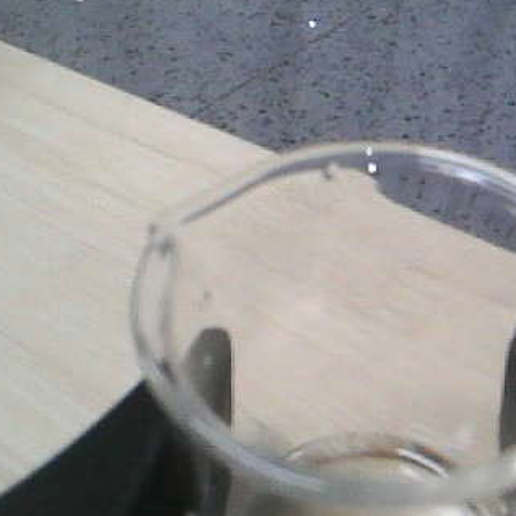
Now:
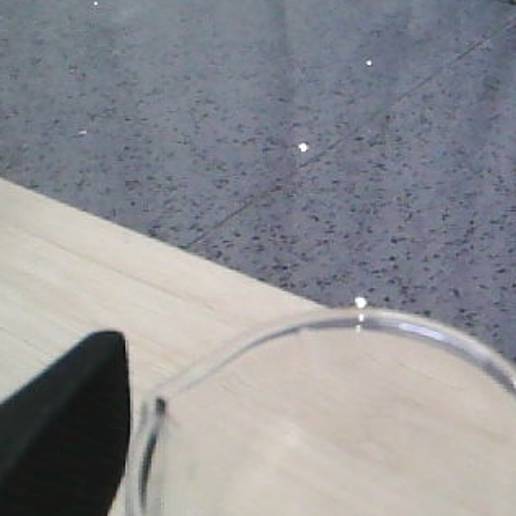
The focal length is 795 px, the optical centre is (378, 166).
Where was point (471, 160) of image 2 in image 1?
[489, 42]
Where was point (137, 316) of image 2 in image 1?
[139, 179]
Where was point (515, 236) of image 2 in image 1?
out of view
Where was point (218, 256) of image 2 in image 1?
[224, 127]
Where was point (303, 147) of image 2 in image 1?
[312, 23]
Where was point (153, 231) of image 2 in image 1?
[155, 100]
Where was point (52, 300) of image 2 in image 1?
[50, 159]
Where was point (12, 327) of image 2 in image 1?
[7, 185]
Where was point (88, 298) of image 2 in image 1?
[87, 159]
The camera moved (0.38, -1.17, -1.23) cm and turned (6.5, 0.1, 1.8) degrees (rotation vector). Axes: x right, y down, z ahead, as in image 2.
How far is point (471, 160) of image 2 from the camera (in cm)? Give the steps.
In image 1: (489, 42)
Lens distortion: small
With the camera's turn undone = (489, 42) rotated by (-6.5, -0.1, -1.8) degrees = (484, 130)
Disparity in y = 130 - 160 = -30 px
Pixels from centre = 130 - 166 = -36 px
Depth = (focal length * move down - pixels from centre * move ahead) / disparity = (795 * (-1.17) - (-36) * (-1.23)) / (-30) = (-930.15 - 44.28) / (-30) = -974.43 / (-30) = 32.5 cm
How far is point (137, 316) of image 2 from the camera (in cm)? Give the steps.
In image 1: (139, 179)
Lens distortion: small
With the camera's turn undone = (139, 179) rotated by (-6.5, -0.1, -1.8) degrees = (137, 277)
Disparity in y = 277 - 316 = -39 px
Pixels from centre = 277 - 166 = 111 px
Depth = (focal length * move down - pixels from centre * move ahead) / disparity = (795 * (-1.17) - 111 * (-1.23)) / (-39) = (-930.15 - (-136.53)) / (-39) = -793.62 / (-39) = 20.3 cm
